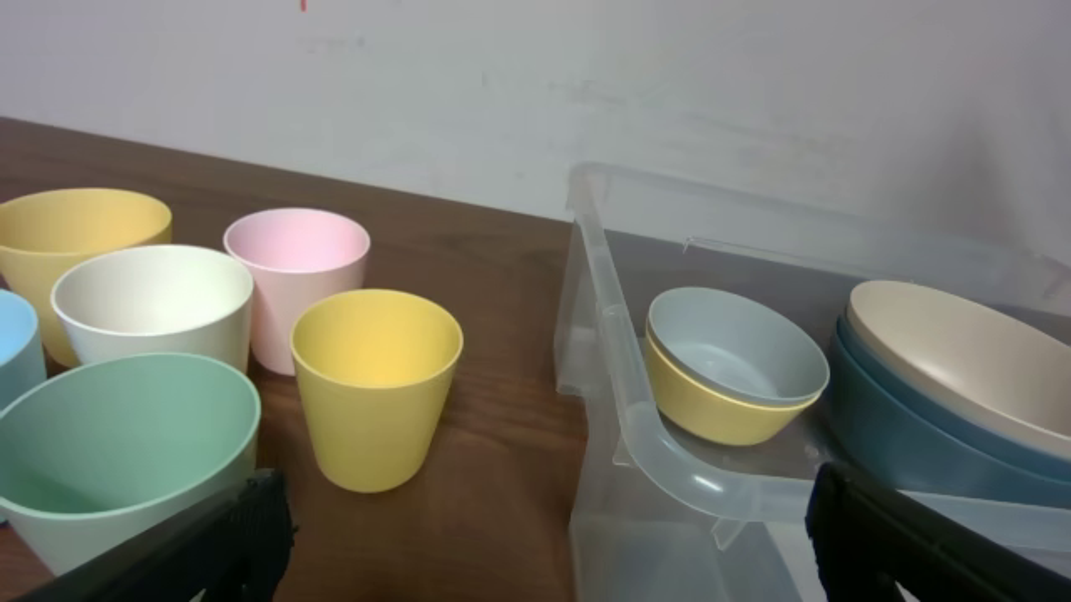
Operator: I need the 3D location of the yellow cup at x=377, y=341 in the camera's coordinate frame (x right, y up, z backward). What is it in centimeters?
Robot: (-8.8, -2.1, -29.2)
